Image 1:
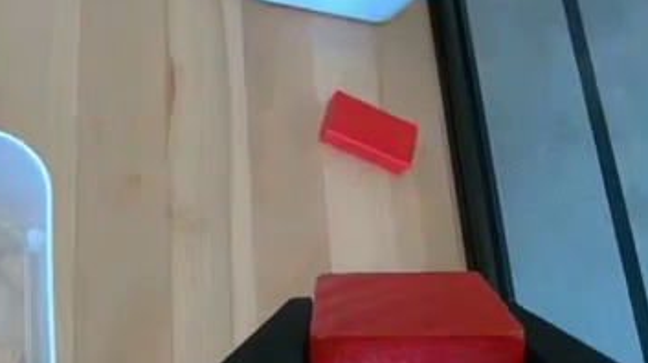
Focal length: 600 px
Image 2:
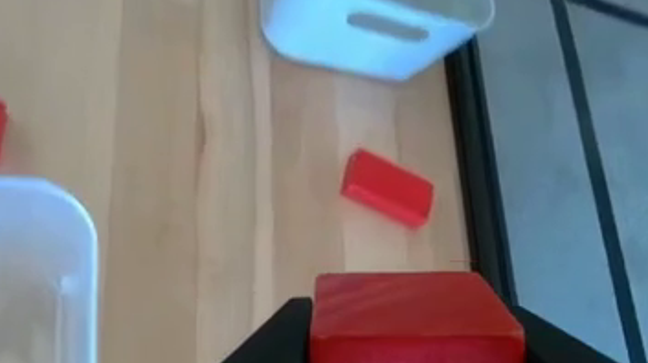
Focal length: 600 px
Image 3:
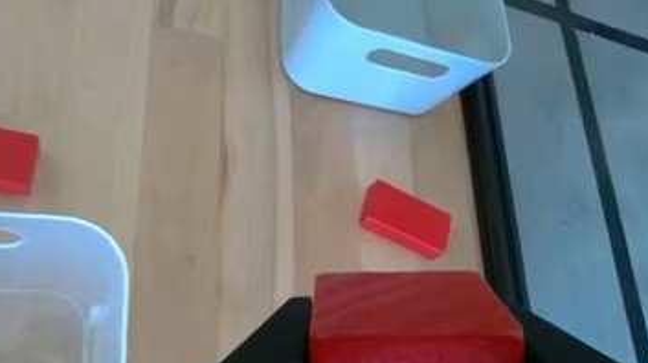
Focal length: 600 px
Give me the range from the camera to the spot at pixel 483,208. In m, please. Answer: 0.440 meters.
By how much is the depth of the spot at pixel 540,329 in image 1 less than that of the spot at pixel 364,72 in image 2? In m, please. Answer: 0.337 meters.
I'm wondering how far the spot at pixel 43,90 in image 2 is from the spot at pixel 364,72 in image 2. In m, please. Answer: 0.207 meters.
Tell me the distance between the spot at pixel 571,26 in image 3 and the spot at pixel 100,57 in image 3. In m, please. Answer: 2.018 meters.
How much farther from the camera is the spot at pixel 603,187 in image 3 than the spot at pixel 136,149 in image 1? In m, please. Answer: 1.473 meters.
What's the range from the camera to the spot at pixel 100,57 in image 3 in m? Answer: 0.365 meters.
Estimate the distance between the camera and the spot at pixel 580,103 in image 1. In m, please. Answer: 1.778 meters.
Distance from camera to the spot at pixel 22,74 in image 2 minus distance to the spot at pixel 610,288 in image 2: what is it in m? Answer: -1.317 meters.
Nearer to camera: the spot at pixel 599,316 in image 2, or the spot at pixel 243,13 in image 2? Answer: The spot at pixel 243,13 in image 2.
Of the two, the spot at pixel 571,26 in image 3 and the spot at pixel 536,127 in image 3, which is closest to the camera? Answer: The spot at pixel 536,127 in image 3.
